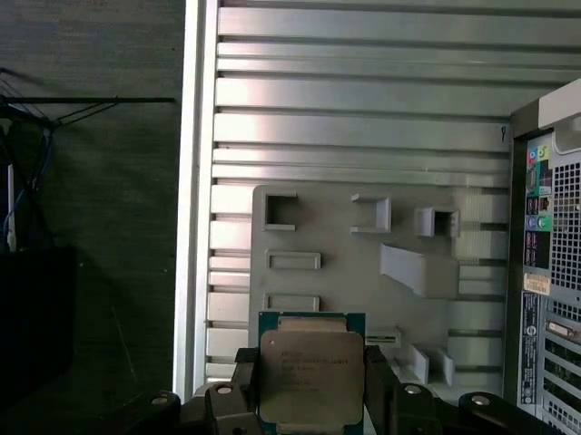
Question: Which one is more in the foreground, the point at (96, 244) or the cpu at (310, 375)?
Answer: the cpu at (310, 375)

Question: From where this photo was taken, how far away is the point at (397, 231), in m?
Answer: 0.392 m

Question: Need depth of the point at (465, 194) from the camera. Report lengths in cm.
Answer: 39.7 cm

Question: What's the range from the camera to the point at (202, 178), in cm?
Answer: 40.1 cm

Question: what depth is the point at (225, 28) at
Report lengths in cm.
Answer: 40.1 cm

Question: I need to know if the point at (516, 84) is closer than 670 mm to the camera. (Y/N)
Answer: Y

